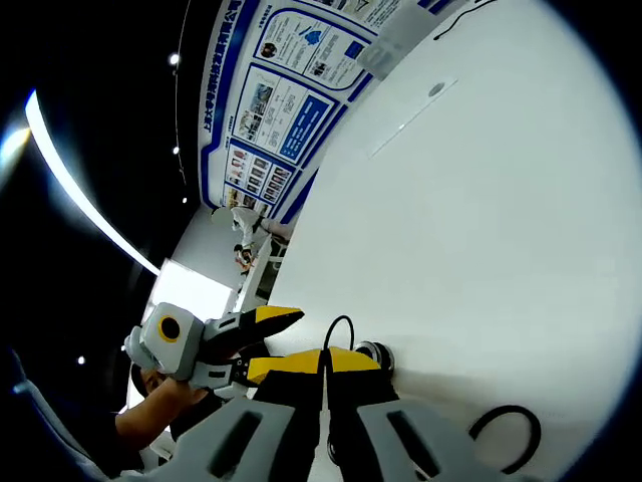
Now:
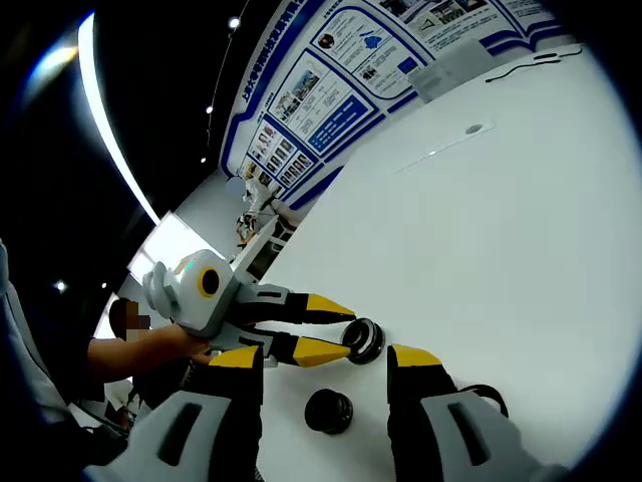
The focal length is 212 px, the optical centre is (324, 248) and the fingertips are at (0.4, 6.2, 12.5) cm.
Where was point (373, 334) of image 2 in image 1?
[376, 356]
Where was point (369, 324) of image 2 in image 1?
[369, 346]
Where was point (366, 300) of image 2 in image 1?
[365, 312]
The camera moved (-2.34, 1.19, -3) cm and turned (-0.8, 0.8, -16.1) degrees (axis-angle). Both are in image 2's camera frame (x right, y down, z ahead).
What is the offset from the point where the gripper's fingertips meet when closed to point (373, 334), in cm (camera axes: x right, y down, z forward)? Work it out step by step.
Same point in image 1: (376, 356)
Lens distortion: too large to triangulate
Estimated depth ≈ 16.7 cm
Right of the camera ≈ 4.1 cm
Down from the camera ≈ 7.3 cm
Offset = (right, down, depth) - fingertips = (4.1, 7.3, 16.7) - (0.4, 6.2, 12.5) = (3.7, 1.1, 4.2) cm
Would the fingertips close on that exact spot? no
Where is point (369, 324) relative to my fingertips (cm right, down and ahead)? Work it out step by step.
Same point in image 1: (369, 346)
Lens distortion: too large to triangulate
Estimated depth ≈ 17.7 cm
Right of the camera ≈ 4.0 cm
Down from the camera ≈ 6.7 cm
Offset = (right, down, depth) - fingertips = (4.0, 6.7, 17.7) - (0.4, 6.2, 12.5) = (3.6, 0.5, 5.2) cm
Would the fingertips close on that exact spot? no
